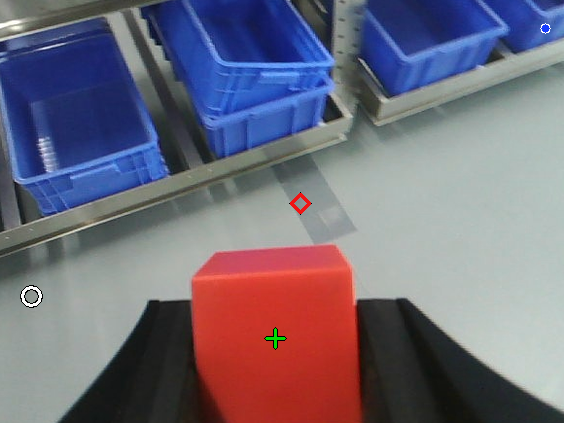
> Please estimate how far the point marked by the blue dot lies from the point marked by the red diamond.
about 85 centimeters
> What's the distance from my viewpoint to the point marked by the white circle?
about 126 centimeters
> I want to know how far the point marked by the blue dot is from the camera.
about 137 centimeters
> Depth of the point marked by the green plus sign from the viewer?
about 11 centimeters
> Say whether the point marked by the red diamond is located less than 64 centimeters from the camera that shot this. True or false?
false
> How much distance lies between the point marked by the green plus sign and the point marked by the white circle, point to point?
about 134 centimeters
